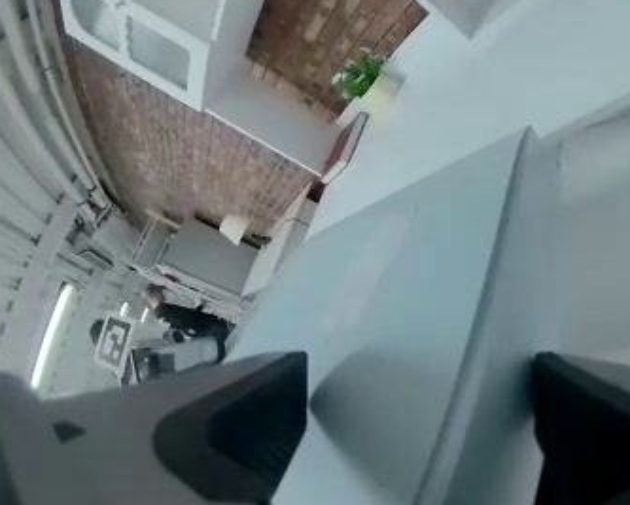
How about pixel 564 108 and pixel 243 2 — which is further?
pixel 243 2

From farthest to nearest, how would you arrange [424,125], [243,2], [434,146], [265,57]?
[265,57], [243,2], [424,125], [434,146]

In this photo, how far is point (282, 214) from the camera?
86.18 inches

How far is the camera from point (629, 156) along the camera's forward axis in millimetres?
168

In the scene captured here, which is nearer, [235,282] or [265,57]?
[265,57]

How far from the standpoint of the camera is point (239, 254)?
2.918 m

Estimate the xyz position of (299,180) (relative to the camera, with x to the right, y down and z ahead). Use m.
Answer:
(-0.101, -0.426, 1.728)

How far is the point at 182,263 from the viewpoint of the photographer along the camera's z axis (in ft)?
8.972

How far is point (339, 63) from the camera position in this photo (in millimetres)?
912

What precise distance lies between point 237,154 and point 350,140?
3.276 ft

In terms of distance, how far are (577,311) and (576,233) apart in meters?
0.082

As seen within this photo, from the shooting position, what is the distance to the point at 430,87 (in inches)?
21.86

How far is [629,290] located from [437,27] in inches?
30.82

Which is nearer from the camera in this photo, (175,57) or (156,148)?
(175,57)

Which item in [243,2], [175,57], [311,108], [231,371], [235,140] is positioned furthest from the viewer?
[235,140]

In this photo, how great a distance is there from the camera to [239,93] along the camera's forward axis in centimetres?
99.6

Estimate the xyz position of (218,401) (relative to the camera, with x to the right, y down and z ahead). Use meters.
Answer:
(-0.022, 0.032, 0.063)

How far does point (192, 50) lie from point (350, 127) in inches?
22.62

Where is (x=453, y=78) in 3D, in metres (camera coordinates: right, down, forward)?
(0.262, -0.359, 0.469)

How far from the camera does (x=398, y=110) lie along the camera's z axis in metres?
0.689

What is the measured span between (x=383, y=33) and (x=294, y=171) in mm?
998

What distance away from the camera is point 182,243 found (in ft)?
9.179

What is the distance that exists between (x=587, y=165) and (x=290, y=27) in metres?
1.020
